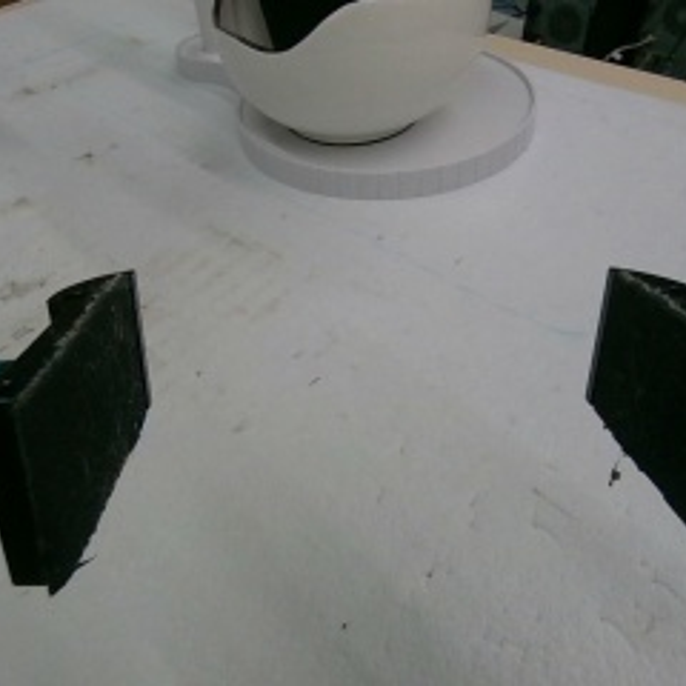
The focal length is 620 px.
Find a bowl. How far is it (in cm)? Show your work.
Position in the image: (344, 78)
Edge pixels: (227, 71), (464, 71)
Size in the image = 464 - 227 = 237 px
True size ~ 11.2 cm
Depth = focal length * true size / size in the image = 620 * 11.2 / 237 = 29.3 cm
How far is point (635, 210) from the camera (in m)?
0.28
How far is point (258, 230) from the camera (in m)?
0.29
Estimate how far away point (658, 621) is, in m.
0.16
